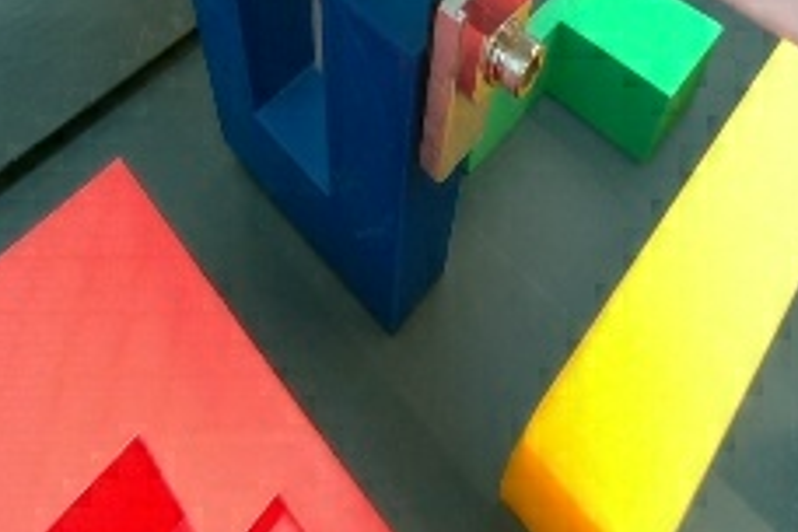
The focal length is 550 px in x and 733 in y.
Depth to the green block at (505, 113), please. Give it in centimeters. 23 centimeters
